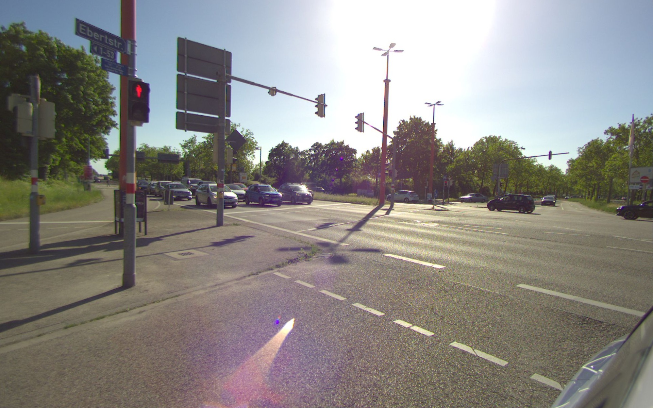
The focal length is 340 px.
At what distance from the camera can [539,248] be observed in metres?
8.94

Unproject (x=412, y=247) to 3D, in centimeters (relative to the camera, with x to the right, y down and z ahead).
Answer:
(242, 121, 899)

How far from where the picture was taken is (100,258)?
6637 millimetres

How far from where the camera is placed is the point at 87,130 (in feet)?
98.7

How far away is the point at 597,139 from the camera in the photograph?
171 ft

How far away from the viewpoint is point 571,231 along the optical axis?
1299 cm

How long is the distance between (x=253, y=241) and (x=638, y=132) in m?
44.2

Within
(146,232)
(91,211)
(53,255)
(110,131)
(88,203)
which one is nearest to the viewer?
(53,255)

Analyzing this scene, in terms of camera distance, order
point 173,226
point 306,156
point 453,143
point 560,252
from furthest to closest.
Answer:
point 306,156
point 453,143
point 173,226
point 560,252

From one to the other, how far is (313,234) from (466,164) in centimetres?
5658

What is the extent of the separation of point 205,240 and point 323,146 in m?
64.7

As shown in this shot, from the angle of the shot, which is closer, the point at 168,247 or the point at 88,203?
the point at 168,247

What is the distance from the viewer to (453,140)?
235 feet

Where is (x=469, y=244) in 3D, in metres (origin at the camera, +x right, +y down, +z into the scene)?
(4.20, 1.21, 9.59)

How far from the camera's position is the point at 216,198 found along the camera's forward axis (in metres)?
20.8

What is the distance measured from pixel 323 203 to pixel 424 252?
18.7 metres

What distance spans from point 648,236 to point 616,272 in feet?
26.7

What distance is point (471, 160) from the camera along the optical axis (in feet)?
197

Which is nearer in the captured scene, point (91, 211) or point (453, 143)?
point (91, 211)

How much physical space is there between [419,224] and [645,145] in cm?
4317

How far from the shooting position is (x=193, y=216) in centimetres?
1486

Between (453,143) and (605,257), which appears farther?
(453,143)

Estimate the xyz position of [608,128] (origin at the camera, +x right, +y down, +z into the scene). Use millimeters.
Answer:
(33479, -8048, 39403)
